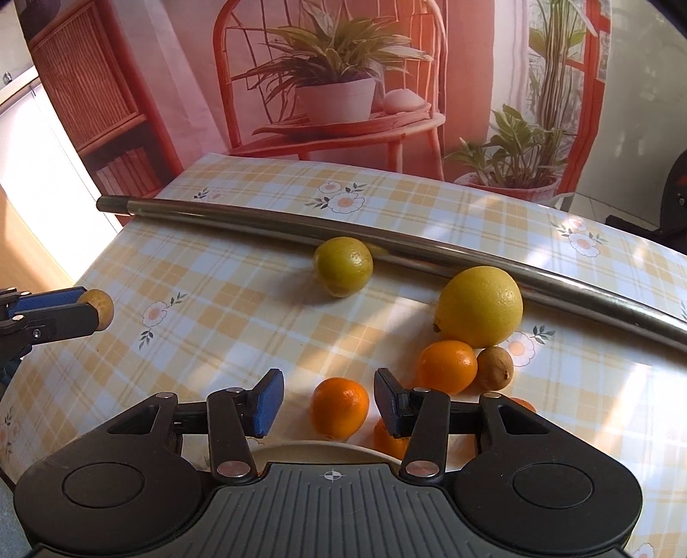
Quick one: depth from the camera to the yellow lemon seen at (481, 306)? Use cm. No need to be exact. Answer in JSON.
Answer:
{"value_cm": 18}
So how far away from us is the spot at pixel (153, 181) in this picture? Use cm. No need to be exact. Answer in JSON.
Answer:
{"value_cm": 54}
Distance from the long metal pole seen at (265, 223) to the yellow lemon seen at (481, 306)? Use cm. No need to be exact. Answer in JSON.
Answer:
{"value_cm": 21}
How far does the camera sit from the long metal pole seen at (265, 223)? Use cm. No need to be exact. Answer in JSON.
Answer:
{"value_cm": 30}
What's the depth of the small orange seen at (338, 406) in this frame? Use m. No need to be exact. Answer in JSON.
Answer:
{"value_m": 0.17}
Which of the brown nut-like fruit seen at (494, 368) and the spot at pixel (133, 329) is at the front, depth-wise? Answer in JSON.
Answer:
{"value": "brown nut-like fruit seen at (494, 368)"}
